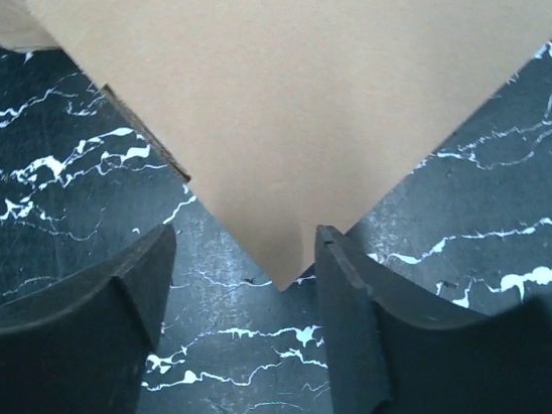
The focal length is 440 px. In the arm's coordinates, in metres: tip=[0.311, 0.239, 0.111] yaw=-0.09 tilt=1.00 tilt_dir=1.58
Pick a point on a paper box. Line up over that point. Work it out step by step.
Paper box: at (297, 56)
Where the gripper would land: (257, 234)
Gap right in the picture ~ 0.018 m
Gap up in the picture ~ 0.074 m
Picture right, in the arm's axes = (cos(yaw), sin(yaw)) = (cos(-0.09), sin(-0.09)) = (0.996, -0.090)
Picture up, in the arm's axes = (-sin(yaw), cos(yaw)) = (0.090, 0.996)
Move = gap right * picture right + gap up * picture up = 0.018 * (0.996, -0.090) + 0.074 * (0.090, 0.996) = (0.025, 0.072) m
Target = tip + move = (0.311, 0.239) + (0.025, 0.072) = (0.336, 0.311) m
Length of the move = sqrt(0.025**2 + 0.072**2) = 0.076 m
Already lined up (within 0.02 m)? 0.076 >= 0.02, so no
